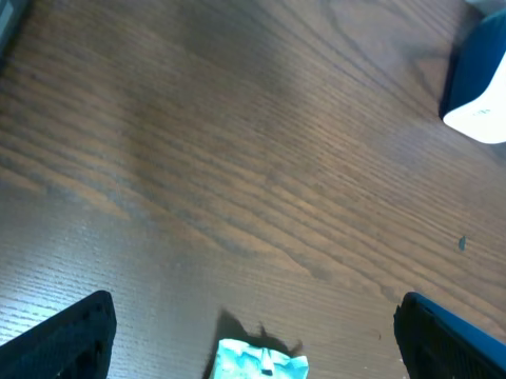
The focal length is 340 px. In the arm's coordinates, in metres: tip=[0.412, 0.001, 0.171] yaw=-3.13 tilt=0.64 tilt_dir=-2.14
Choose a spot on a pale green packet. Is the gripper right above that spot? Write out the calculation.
Pale green packet: at (245, 361)
Spot straight below the gripper: (161, 248)
Offset right in the image ≈ 0.062 m
Offset up in the image ≈ -0.086 m
Image right, in the arm's axes = (cos(yaw), sin(yaw)) = (cos(-3.13), sin(-3.13)) = (-1.000, -0.012)
Image up, in the arm's axes = (-sin(yaw), cos(yaw)) = (0.012, -1.000)
Move = offset right × image right + offset up × image up = 0.062 × (-1.000, -0.012) + (-0.086) × (0.012, -1.000) = (-0.063, 0.085) m
Goal = tip + move = (0.412, 0.001) + (-0.063, 0.085) = (0.349, 0.086) m
Length of the move = √((-0.063)² + 0.085²) = 0.106 m
Lined up (within 0.02 m)? 0.106 ≥ 0.02, so no
